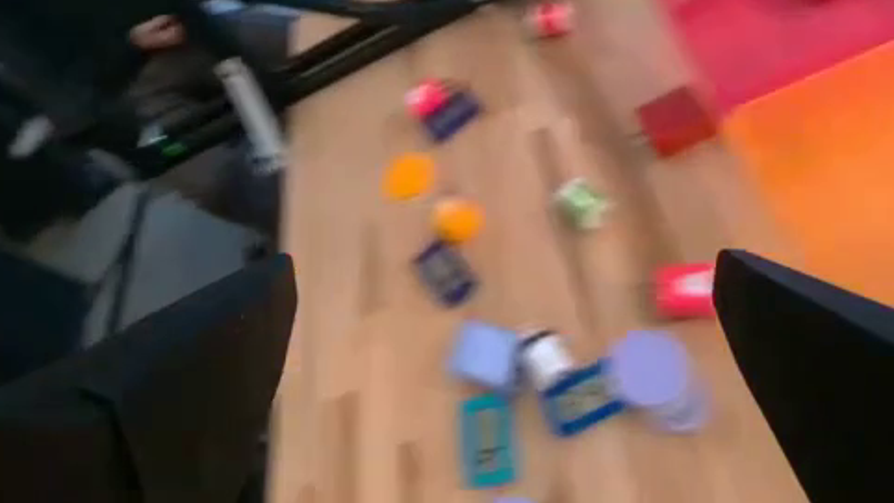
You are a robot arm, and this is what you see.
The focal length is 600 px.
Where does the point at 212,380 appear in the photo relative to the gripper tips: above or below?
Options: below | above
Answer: below
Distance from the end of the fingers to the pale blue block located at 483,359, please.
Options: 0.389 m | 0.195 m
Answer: 0.389 m
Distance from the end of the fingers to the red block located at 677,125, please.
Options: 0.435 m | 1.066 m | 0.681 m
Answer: 0.435 m
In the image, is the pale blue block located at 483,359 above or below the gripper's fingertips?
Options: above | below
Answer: below
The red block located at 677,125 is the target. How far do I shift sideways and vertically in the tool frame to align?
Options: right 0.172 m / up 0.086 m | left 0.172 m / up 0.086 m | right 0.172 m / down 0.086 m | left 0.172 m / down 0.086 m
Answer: right 0.172 m / down 0.086 m
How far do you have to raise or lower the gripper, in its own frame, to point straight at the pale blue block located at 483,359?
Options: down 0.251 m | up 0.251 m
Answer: down 0.251 m
